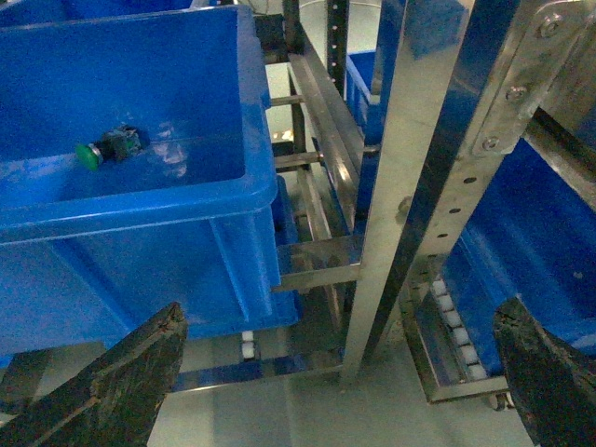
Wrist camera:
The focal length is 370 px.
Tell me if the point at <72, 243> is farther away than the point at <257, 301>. No.
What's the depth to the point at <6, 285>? 246 mm.
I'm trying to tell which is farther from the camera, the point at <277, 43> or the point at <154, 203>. The point at <277, 43>.
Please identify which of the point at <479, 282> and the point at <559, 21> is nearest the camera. The point at <559, 21>.
